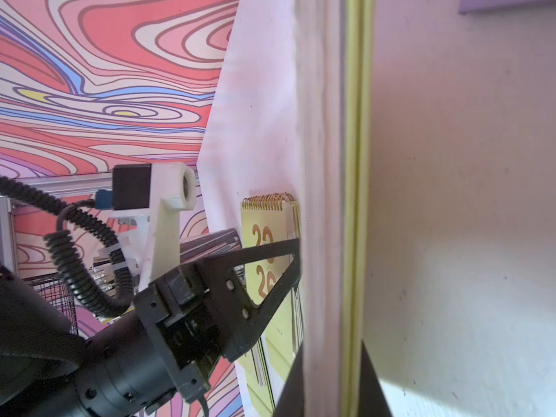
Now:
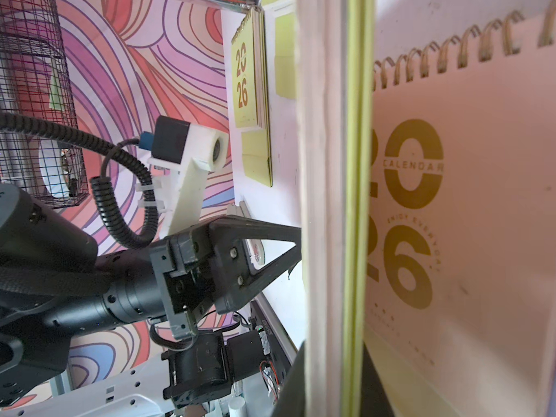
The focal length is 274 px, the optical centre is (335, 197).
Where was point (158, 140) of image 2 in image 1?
moved
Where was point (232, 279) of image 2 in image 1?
moved
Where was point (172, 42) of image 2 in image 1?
hidden
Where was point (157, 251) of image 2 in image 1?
moved
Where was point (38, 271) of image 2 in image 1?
moved
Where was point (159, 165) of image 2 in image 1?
moved
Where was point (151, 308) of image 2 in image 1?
moved
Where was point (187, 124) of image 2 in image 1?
moved
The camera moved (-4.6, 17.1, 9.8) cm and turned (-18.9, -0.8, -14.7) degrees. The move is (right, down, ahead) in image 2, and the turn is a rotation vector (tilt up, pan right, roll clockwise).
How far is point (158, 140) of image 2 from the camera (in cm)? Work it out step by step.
In image 1: it moved, so can't triangulate
Estimated depth ≈ 20.9 cm
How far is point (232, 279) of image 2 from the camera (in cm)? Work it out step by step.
In image 1: it moved, so can't triangulate
Estimated depth ≈ 21.3 cm
